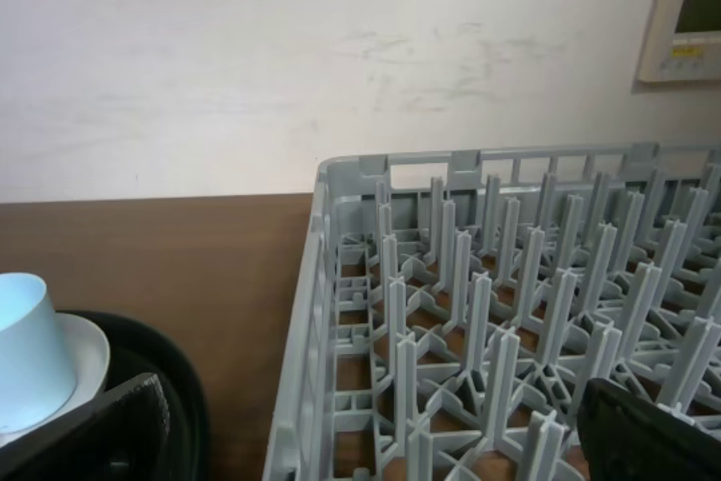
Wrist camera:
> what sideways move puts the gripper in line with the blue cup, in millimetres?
left: 214 mm
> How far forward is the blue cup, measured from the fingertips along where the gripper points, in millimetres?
126 mm
